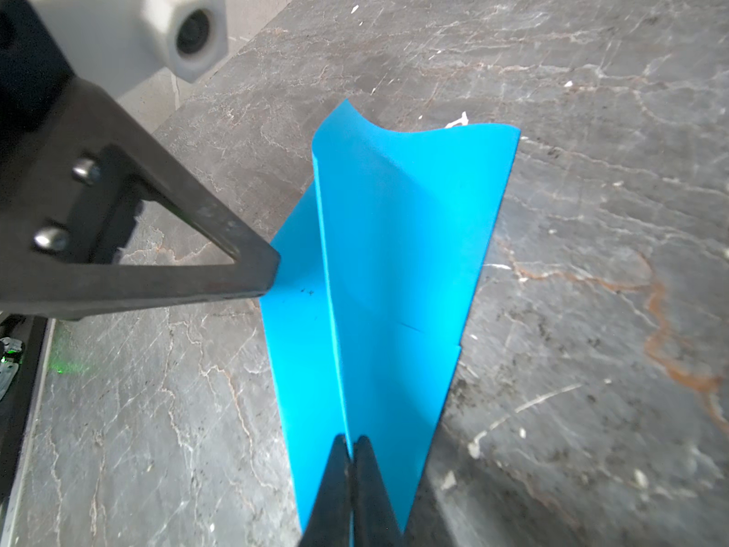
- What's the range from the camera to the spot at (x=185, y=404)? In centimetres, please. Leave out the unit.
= 16
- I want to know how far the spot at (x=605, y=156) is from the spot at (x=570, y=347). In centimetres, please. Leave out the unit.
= 7
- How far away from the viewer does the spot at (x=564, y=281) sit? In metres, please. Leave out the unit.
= 0.11
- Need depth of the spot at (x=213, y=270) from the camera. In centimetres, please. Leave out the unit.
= 10
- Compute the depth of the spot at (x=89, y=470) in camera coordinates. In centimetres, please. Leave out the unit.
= 16
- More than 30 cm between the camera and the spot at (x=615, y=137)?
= Nope.
